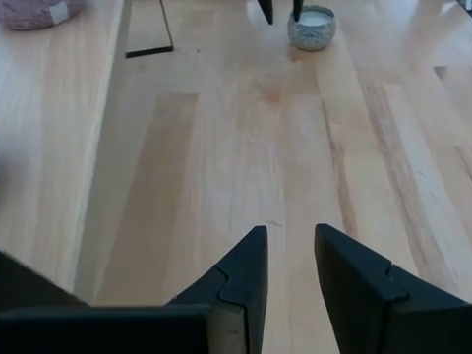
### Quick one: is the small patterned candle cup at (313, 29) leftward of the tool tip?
nope

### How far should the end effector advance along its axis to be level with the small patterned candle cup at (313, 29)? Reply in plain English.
34.4 centimetres forward.

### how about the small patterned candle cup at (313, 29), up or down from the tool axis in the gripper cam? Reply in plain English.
It has to go up to point at the small patterned candle cup at (313, 29).

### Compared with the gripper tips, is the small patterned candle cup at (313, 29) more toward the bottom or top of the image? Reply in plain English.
The small patterned candle cup at (313, 29) is nearer the top of the image than the gripper tips.

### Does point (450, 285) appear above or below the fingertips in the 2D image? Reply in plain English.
Point (450, 285) appears below the fingertips in the 2D image.

